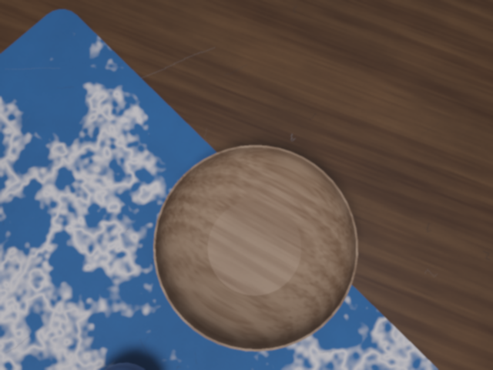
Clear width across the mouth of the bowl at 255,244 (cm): 11.1
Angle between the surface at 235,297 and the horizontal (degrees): 27
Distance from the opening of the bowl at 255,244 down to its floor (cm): 3.0
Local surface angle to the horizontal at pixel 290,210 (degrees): 26
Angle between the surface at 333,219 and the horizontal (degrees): 48
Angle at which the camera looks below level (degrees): 79
